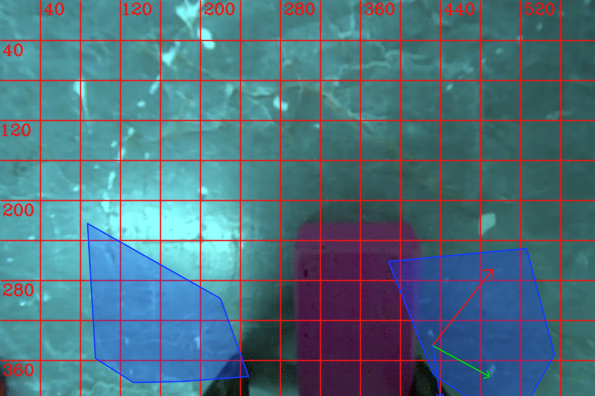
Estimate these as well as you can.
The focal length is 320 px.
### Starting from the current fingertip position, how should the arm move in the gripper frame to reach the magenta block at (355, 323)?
Estimate: 0.5 cm right, 2.8 cm up and 0.8 cm back.

